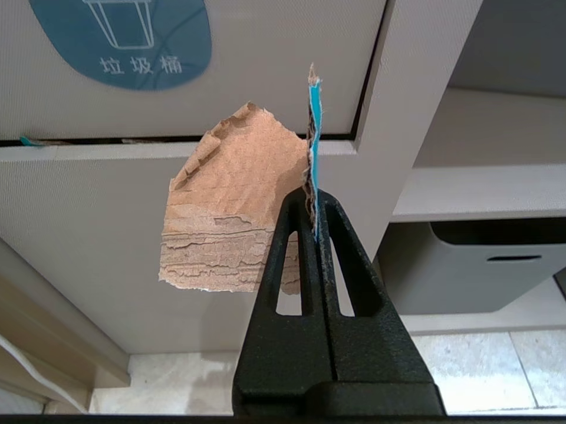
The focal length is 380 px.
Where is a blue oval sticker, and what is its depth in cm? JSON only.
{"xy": [133, 43], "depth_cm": 23.6}
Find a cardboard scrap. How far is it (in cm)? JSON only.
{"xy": [246, 165], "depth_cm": 15.4}
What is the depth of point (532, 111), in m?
0.53
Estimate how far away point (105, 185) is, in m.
0.34
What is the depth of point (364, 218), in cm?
40.6
